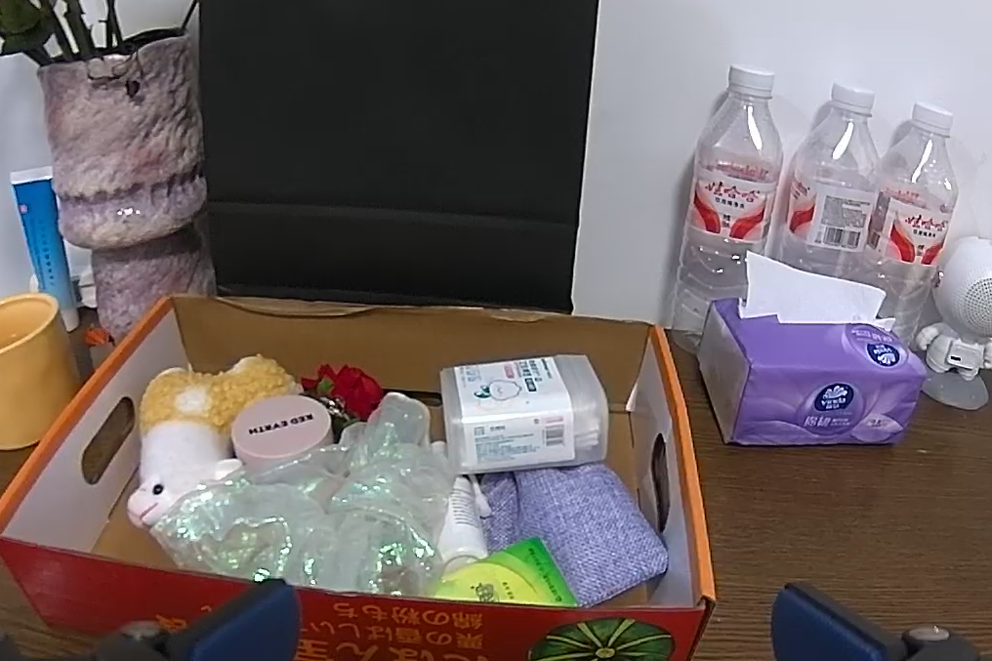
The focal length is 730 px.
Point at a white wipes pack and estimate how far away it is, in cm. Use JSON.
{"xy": [523, 414], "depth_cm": 36.2}
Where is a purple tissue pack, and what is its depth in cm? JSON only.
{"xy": [811, 383], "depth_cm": 43.8}
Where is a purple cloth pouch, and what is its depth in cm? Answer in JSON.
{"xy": [571, 525], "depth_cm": 35.4}
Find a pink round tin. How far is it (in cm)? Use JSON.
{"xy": [277, 433], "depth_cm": 36.7}
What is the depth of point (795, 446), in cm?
47.1
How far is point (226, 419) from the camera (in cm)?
38.3
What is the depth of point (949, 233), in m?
0.53
